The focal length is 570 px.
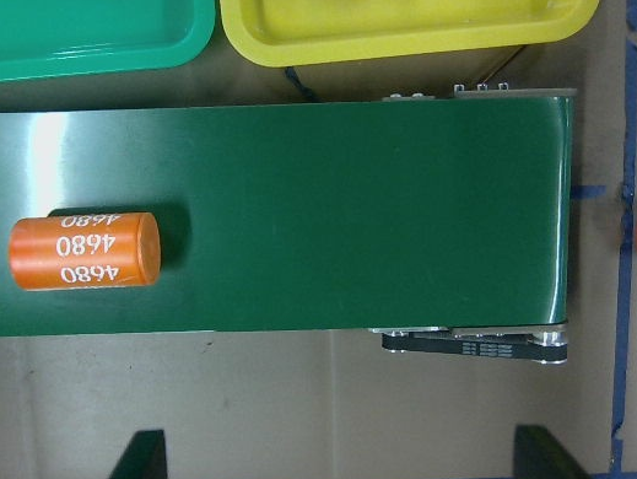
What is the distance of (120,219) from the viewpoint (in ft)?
1.146

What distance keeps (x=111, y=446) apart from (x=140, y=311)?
159mm

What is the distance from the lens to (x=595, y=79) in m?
0.433

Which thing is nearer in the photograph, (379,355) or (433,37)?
(433,37)

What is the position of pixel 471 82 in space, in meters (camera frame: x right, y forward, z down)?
(0.116, 0.430, -0.118)

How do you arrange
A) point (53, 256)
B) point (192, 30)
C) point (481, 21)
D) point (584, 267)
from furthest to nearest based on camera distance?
point (584, 267), point (481, 21), point (192, 30), point (53, 256)

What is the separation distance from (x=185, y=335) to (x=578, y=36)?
14.90 inches

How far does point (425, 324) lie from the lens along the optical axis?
383 millimetres

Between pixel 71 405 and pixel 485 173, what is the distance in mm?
367

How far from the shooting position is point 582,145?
44.0 centimetres

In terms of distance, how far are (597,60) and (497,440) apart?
30.9 centimetres

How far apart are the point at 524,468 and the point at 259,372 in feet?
1.101

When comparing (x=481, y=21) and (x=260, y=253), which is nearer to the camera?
(x=260, y=253)

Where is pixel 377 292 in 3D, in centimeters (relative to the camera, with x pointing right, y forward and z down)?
(3.9, 37.9, 3.5)

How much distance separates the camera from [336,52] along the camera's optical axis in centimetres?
39.6

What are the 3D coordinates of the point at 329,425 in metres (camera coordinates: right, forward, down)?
(0.009, 0.467, 0.152)

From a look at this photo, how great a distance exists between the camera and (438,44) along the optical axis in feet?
1.307

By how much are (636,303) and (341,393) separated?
0.246m

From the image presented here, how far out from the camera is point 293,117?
0.359m

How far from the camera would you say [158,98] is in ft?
1.388

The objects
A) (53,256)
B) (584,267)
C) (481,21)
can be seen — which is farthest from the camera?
(584,267)

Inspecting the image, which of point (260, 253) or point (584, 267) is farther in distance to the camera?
point (584, 267)

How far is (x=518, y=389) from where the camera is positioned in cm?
46.9
